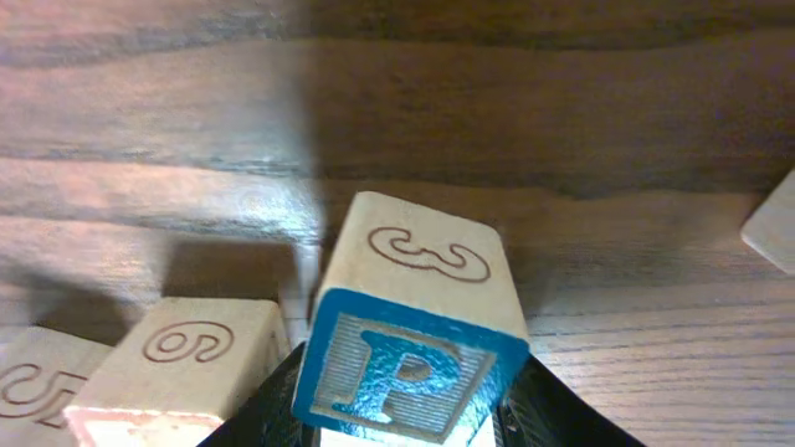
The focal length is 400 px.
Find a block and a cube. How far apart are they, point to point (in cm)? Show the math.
Block: pixel (417, 352), depth ~ 6.1 cm
Cube: pixel (51, 360), depth ~ 9.7 cm
Gap across the image ~ 8.8 cm
Depth gap = 9.7 - 6.1 = 3.6 cm
Distance = sqrt(gap across the image**2 + depth gap**2) = sqrt(8.8**2 + 3.6**2) = 9.5 cm
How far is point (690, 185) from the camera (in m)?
0.07
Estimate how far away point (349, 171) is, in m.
0.08
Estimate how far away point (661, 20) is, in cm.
6.1
